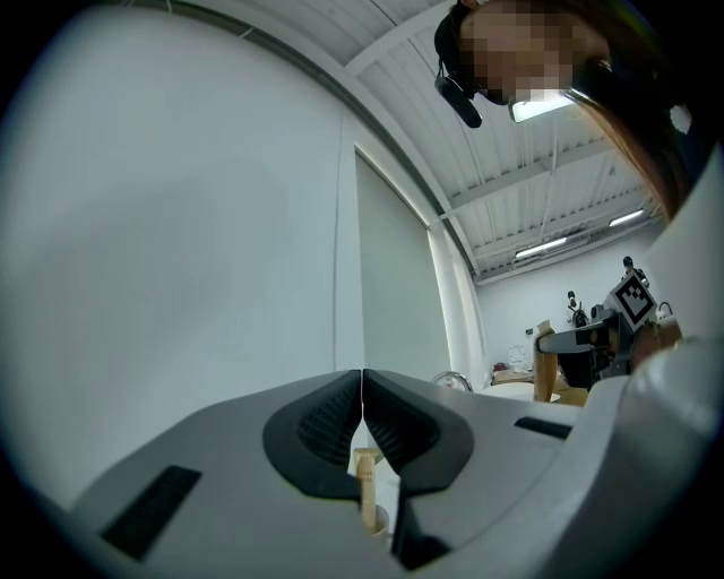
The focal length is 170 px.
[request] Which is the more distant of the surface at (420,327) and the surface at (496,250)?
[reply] The surface at (496,250)
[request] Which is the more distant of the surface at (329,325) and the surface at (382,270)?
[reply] The surface at (382,270)
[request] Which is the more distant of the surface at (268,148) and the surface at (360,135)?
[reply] The surface at (360,135)
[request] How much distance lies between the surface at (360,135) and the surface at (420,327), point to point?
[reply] 157.5 cm
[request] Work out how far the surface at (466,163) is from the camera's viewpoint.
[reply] 159.5 cm
